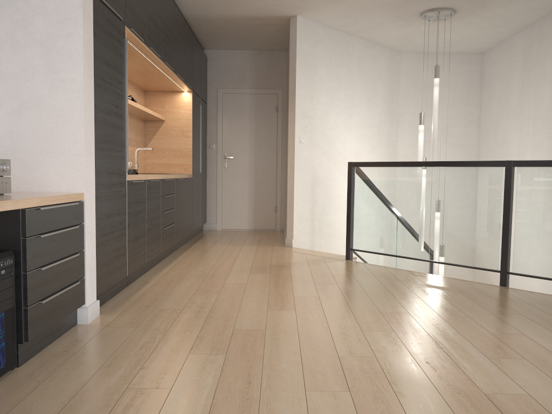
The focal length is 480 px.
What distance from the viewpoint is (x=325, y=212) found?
610 centimetres

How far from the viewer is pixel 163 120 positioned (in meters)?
5.94

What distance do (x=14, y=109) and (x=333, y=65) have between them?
4.21 meters

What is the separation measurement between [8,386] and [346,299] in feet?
6.92

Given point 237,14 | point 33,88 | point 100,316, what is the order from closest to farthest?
1. point 33,88
2. point 100,316
3. point 237,14

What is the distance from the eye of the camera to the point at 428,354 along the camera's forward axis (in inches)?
92.1

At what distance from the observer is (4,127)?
2.67 metres

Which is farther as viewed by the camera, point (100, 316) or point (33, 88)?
point (100, 316)

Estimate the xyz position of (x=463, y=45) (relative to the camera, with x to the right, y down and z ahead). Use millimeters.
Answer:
(2629, -2259, 6690)

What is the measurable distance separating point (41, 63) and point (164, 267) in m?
2.23

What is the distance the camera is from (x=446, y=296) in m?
3.48

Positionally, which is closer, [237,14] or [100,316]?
[100,316]

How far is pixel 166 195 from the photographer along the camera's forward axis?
4.67 m

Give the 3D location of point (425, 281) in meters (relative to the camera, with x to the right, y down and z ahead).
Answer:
(1.24, 0.62, 3.97)

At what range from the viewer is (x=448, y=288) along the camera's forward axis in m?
3.73

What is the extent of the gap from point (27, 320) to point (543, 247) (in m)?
3.47

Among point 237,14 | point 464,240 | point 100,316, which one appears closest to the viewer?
point 100,316

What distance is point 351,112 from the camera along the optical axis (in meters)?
6.36

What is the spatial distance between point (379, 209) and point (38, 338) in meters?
3.23

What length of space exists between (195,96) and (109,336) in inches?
167

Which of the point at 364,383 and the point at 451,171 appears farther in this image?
the point at 451,171

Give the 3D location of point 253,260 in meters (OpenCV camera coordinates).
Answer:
(-0.23, 0.54, 4.79)

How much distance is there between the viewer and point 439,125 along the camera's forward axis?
7.18 metres
